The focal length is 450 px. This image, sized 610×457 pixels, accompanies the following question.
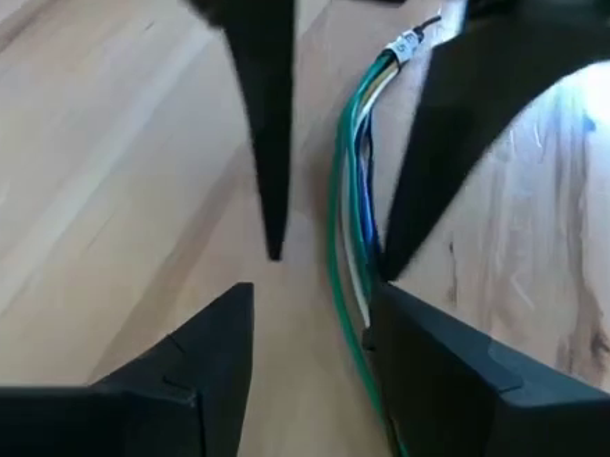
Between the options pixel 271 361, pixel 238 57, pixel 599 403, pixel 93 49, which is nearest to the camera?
pixel 599 403

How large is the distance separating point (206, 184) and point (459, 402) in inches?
4.61

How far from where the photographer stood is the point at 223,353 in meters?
0.069

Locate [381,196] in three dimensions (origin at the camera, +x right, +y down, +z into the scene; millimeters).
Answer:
(28, -12, 169)

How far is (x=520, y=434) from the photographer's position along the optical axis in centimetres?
5.3

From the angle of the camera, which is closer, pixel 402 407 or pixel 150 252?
pixel 402 407

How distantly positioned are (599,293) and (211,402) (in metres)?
0.149

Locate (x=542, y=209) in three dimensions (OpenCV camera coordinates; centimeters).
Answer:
(8.9, -0.7, 17.7)

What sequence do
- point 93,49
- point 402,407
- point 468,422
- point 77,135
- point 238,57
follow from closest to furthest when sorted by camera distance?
point 468,422
point 402,407
point 238,57
point 77,135
point 93,49

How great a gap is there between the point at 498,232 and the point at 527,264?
1.5 cm

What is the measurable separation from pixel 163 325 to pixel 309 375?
0.147 ft

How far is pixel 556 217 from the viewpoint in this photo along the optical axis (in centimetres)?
17.6

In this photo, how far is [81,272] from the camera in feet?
0.437

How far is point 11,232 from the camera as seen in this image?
137 mm

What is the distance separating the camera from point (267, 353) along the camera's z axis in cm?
13.0

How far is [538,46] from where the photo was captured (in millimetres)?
102

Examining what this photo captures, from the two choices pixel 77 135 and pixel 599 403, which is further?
pixel 77 135

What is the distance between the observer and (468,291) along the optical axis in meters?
0.152

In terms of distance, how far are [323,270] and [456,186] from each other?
5.0 cm

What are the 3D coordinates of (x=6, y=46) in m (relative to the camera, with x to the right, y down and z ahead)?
(-0.128, -0.078, 0.182)

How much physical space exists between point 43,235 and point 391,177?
124mm

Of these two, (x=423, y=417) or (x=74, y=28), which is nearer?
(x=423, y=417)

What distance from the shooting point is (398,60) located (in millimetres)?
204
